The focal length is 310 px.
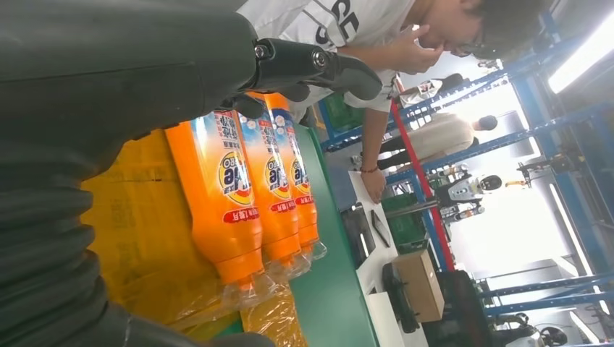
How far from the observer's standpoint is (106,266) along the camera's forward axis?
256mm

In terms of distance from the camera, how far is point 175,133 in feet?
1.085

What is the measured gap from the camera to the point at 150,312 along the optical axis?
275 mm
